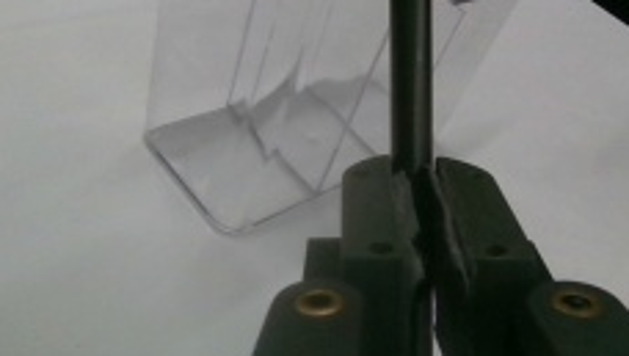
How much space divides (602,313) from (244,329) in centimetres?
13.7

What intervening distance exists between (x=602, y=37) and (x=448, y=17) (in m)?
0.305

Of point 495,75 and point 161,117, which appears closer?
point 161,117

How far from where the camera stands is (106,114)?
0.777 feet

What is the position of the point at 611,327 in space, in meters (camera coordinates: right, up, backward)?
(0.033, -0.017, -0.065)

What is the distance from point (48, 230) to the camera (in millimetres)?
194

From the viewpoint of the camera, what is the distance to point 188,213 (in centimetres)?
21.5

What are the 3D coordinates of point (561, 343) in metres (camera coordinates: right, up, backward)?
(0.027, -0.018, -0.063)

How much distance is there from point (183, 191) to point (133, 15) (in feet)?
0.365

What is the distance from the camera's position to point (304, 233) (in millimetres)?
224

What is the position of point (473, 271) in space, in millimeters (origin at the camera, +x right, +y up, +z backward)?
(20, -12, -74)

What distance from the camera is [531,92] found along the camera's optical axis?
35.0 cm

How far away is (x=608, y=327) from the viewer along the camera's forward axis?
0.214 feet

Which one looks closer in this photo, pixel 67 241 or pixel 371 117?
pixel 67 241

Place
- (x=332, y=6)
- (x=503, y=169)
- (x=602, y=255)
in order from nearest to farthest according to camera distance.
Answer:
(x=332, y=6) < (x=602, y=255) < (x=503, y=169)

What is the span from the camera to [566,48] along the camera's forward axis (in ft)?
1.344

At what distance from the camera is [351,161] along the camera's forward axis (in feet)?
0.768

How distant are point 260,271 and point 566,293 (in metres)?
0.145

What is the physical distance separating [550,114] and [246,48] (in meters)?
0.230

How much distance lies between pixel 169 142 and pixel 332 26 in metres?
0.085

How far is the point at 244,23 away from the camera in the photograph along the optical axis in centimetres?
16.7

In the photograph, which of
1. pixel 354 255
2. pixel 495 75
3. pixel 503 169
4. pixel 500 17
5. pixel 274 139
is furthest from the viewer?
pixel 495 75
